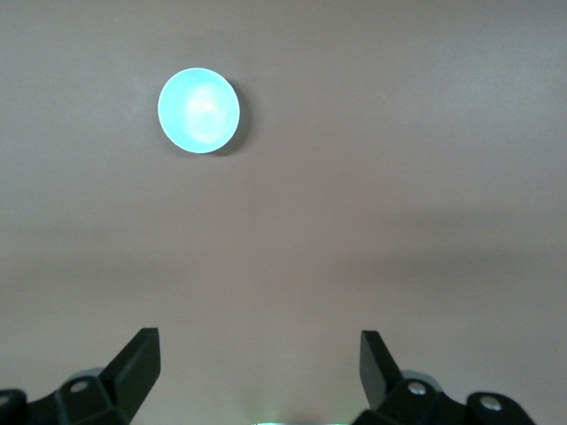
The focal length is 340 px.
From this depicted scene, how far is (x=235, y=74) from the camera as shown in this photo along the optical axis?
526 millimetres

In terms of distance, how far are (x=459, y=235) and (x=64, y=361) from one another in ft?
2.467

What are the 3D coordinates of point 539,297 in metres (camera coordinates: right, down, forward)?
(0.439, 0.145, 0.587)

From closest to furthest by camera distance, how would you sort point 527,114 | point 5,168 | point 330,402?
1. point 527,114
2. point 5,168
3. point 330,402

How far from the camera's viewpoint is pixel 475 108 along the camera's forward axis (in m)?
0.525

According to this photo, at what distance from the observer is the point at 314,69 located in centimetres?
52.1

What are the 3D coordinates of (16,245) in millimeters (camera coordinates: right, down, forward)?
(-471, 56, 594)

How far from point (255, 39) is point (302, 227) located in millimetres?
301

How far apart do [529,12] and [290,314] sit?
596 millimetres

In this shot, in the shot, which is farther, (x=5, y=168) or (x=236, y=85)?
(x=5, y=168)

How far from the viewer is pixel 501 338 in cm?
60.5

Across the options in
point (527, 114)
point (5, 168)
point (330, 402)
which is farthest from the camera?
point (330, 402)

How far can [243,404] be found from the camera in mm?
652

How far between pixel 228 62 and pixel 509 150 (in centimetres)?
46.2

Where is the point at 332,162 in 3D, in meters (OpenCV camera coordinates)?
(0.075, -0.082, 0.550)

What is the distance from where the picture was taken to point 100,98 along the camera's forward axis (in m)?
0.539

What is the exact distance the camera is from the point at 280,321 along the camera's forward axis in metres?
0.612

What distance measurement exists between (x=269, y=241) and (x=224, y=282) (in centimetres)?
10.9

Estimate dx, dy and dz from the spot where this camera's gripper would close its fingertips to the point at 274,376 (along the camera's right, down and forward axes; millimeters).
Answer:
(-11, 244, 473)

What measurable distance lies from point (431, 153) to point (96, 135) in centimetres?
54.0

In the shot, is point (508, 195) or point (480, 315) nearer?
point (508, 195)

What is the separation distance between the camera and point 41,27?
1.703ft

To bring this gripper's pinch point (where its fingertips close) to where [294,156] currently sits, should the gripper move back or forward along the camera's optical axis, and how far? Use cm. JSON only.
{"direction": "forward", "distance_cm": 38.6}

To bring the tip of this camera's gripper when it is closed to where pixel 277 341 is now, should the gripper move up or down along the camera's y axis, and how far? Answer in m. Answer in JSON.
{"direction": "down", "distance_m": 0.171}

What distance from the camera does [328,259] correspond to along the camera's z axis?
584 millimetres

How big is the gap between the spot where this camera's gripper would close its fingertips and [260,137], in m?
0.423

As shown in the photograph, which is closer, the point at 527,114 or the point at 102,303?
the point at 527,114
